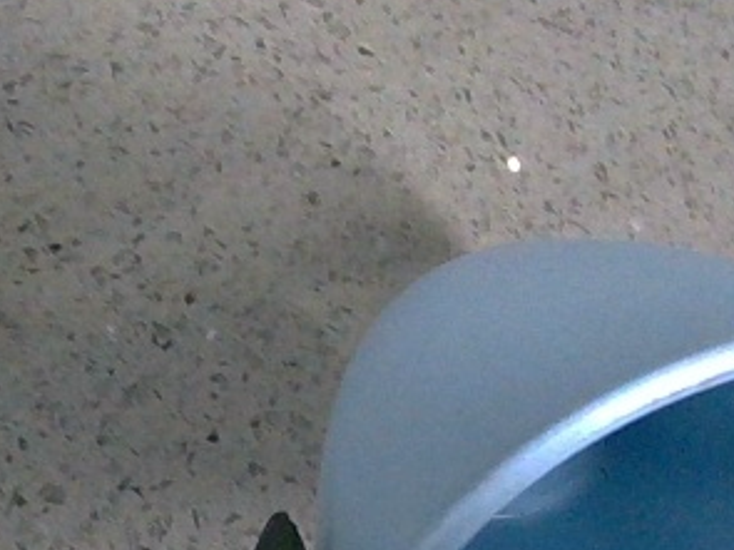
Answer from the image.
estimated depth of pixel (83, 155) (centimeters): 17.7
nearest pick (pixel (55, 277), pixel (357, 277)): pixel (55, 277)
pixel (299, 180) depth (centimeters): 20.3
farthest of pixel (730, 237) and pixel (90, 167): pixel (730, 237)
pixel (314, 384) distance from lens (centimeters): 19.9
